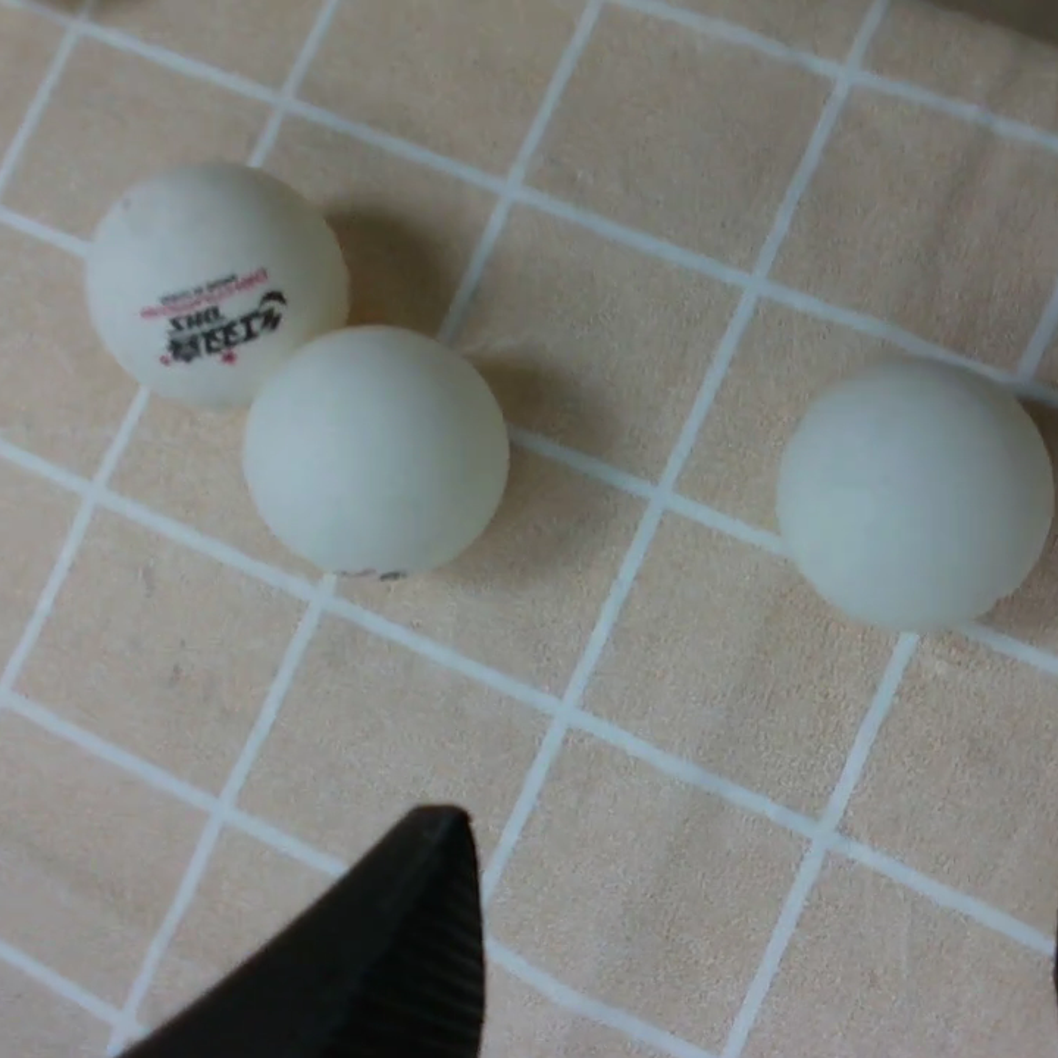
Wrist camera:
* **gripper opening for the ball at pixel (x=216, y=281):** 38mm
